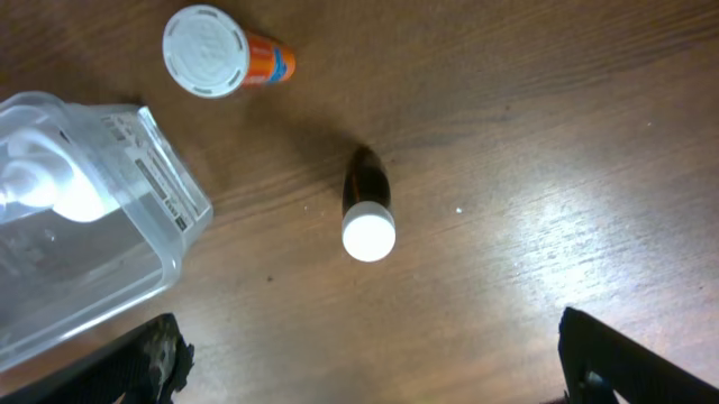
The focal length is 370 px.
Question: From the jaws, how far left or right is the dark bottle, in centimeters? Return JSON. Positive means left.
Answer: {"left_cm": -0.6}

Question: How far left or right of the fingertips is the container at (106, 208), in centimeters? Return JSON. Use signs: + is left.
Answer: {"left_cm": 14.8}

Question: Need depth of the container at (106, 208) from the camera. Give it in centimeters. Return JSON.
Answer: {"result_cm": 21.4}

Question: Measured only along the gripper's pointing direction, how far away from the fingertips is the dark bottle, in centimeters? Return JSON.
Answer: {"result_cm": 10.4}

